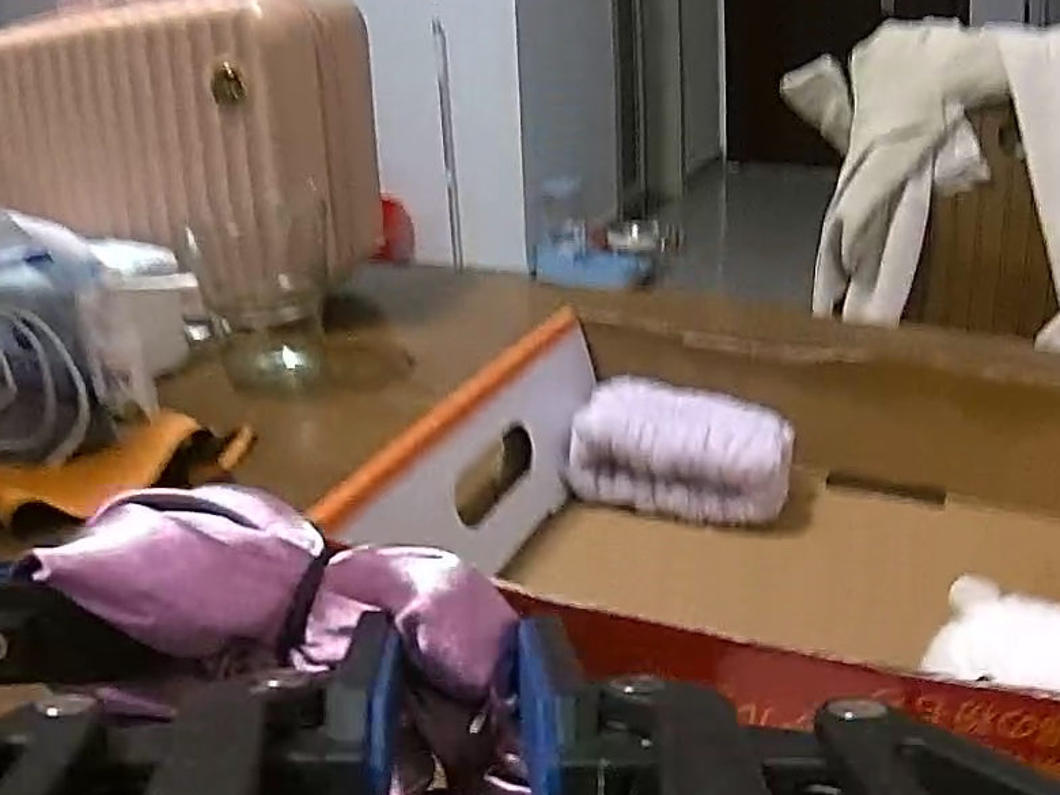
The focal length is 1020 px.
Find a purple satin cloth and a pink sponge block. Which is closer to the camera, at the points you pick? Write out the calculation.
Purple satin cloth: pixel (201, 574), depth: about 16.1 cm
Pink sponge block: pixel (647, 446), depth: about 43.5 cm
Depths: 16.1 < 43.5
Closer to the camera: purple satin cloth
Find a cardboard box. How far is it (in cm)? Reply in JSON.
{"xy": [942, 464], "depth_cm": 43.2}
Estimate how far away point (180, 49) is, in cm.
63.5
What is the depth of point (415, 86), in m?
2.973
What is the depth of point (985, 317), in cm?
106.7
